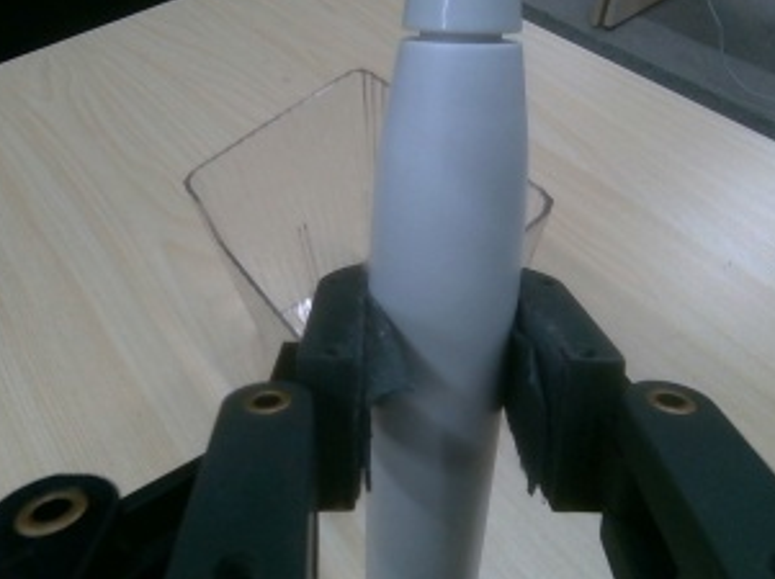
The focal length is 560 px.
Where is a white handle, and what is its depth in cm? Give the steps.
Location: (444, 261)
Edge pixels: (369, 267), (518, 277)
Span in pixels = sqrt((518 - 369)**2 + (277 - 267)**2) = 149 px
True span ~ 2.3 cm
Distance from the camera = focal length * true span / span in pixels = 560 * 2.3 / 149 = 8.6 cm
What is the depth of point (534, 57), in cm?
44.0
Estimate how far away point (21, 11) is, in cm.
51.0
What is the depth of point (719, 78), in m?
1.450
